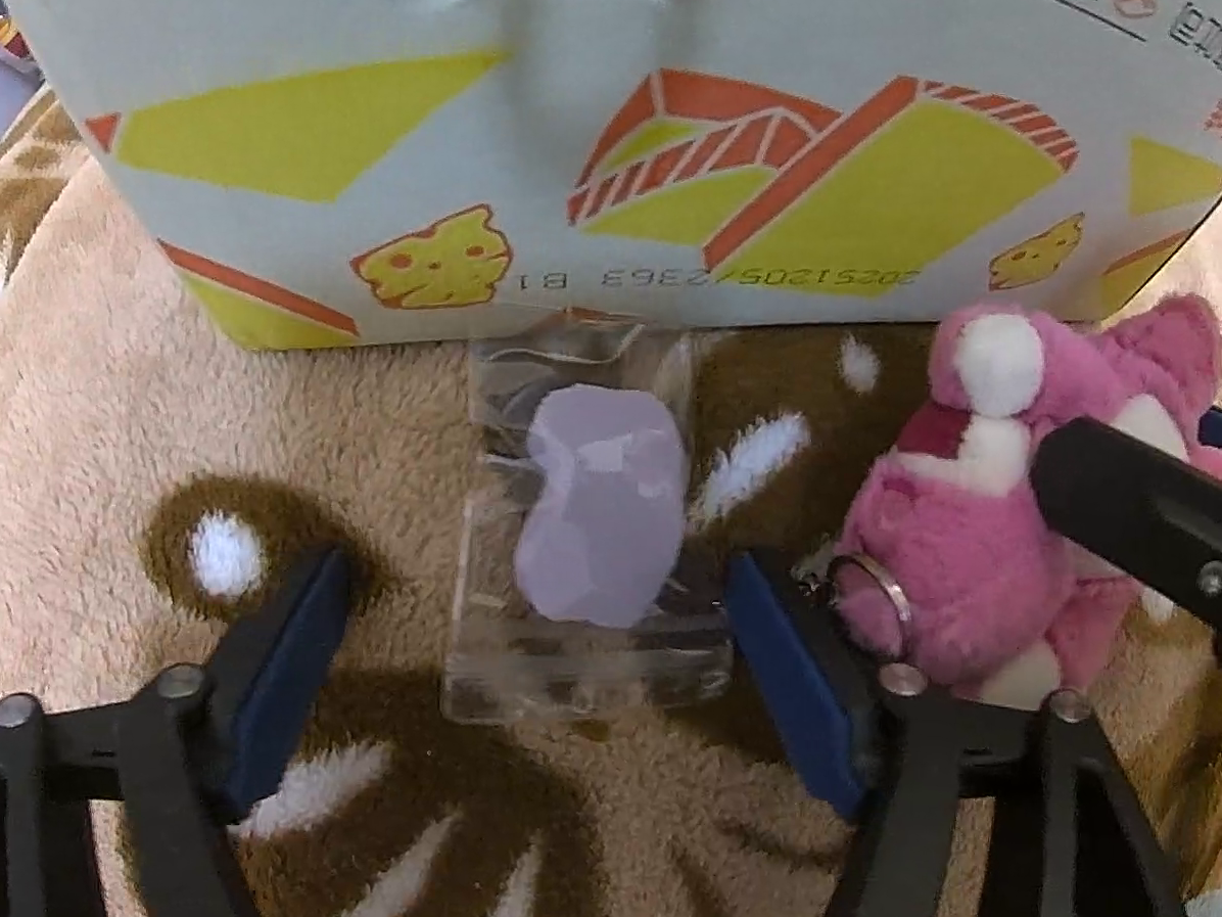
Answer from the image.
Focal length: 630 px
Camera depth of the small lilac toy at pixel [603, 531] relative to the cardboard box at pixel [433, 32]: farther.
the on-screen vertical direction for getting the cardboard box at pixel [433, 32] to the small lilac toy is down
